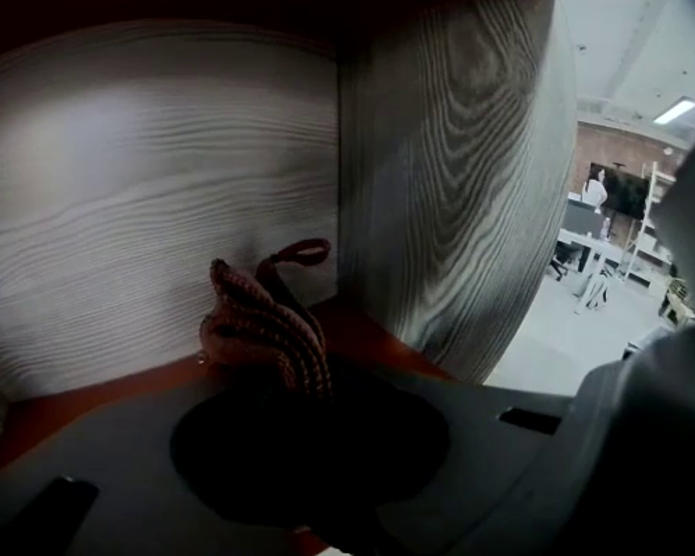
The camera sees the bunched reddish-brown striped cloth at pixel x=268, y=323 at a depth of 92 mm.
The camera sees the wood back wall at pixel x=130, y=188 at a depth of 62 mm.
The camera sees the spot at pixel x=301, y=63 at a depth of 90 mm.
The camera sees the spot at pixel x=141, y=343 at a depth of 92 mm.
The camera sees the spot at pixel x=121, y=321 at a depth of 79 mm.
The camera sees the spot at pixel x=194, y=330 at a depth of 115 mm.
